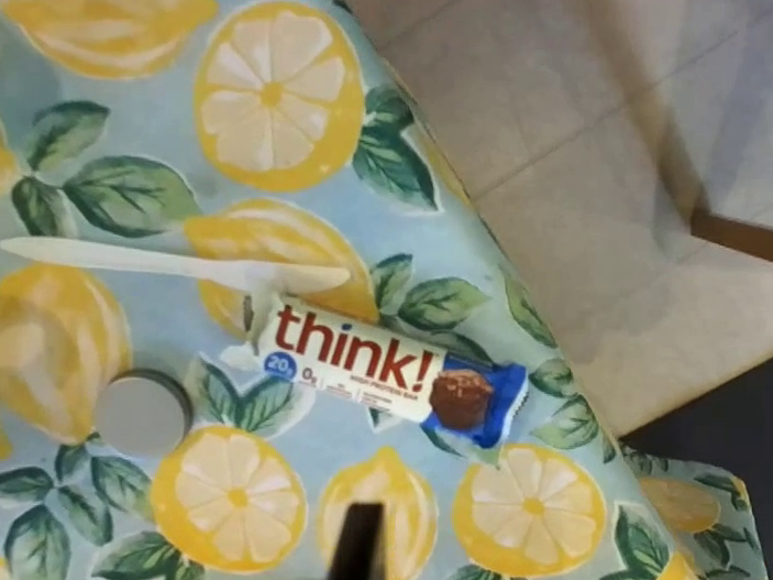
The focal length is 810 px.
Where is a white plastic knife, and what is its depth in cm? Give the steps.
Position in the image: (250, 275)
Opposite edges: (3, 249), (339, 285)
Size in the image = sqrt((339 - 3)^2 + (285 - 249)^2) = 338 px
True size: about 15.1 cm
Distance from the camera = focal length * true size / size in the image = 810 * 15.1 / 338 = 36.2 cm
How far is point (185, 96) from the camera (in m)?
0.34
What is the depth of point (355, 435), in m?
0.40
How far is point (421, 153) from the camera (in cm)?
35.9
